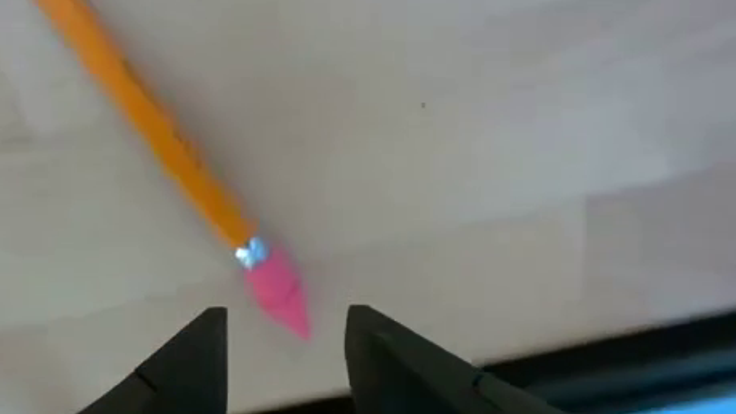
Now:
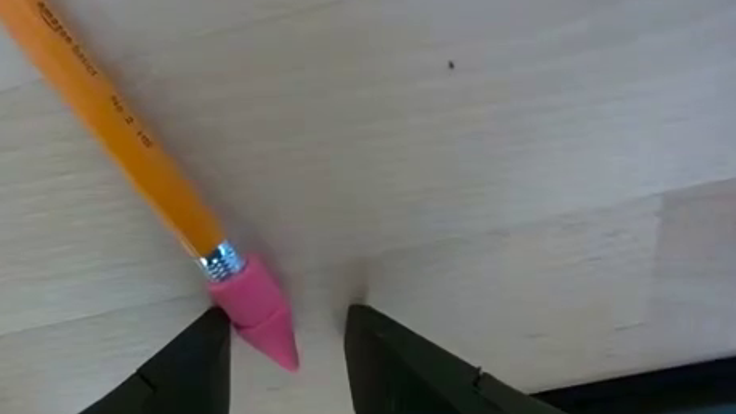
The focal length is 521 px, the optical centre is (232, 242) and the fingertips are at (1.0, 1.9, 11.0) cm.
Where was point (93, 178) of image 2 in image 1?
[156, 193]
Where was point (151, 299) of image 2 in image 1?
[197, 283]
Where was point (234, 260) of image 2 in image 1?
[261, 251]
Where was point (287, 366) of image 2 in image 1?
[301, 335]
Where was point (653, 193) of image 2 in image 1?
[578, 198]
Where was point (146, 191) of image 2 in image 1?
[198, 200]
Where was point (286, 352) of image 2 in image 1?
[299, 324]
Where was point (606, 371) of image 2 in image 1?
[558, 341]
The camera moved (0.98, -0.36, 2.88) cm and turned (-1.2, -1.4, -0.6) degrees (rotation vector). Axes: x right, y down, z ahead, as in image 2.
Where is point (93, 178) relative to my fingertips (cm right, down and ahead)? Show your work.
Same point in image 1: (156, 193)
Lens distortion: small
Without the rotation = (156, 193) rotated by (1.2, 1.4, 0.6) degrees = (169, 181)
Disparity in x = 169 - 93 = 76 px
Pixels from centre = 169 - 232 = -63 px
Depth = (focal length · move right - pixels from centre · move ahead) / disparity = (521 · 0.98 - (-63) · 2.88) / 76 = (510.58 - (-181.44)) / 76 = 692.02 / 76 = 9.1 cm
Right of the camera = (x - centre x) · depth / focal length = (93 - 232) · 9.1 / 521 = -2.4 cm
Down from the camera = (y - centre y) · depth / focal length = (178 - 242) · 9.1 / 521 = -1.1 cm
Offset = (right, down, depth) - fingertips = (-2.4, -1.1, 9.1) - (1.0, 1.9, 11.0) = (-3.4, -3.0, -1.9) cm
If I closed now, would that point be between the fingertips? no
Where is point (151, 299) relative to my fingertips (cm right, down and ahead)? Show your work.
Same point in image 1: (197, 283)
Lens distortion: small
Without the rotation = (197, 283) rotated by (1.2, 1.4, 0.6) degrees = (209, 272)
Disparity in x = 209 - 151 = 58 px
Pixels from centre = 209 - 232 = -23 px
Depth = (focal length · move right - pixels from centre · move ahead) / disparity = (521 · 0.98 - (-23) · 2.88) / 58 = (510.58 - (-66.24)) / 58 = 576.82 / 58 = 9.9 cm
Right of the camera = (x - centre x) · depth / focal length = (151 - 232) · 9.9 / 521 = -1.5 cm
Down from the camera = (y - centre y) · depth / focal length = (299 - 242) · 9.9 / 521 = 1.1 cm
Offset = (right, down, depth) - fingertips = (-1.5, 1.1, 9.9) - (1.0, 1.9, 11.0) = (-2.5, -0.8, -1.1) cm
If I closed now, would that point be between the fingertips? maybe
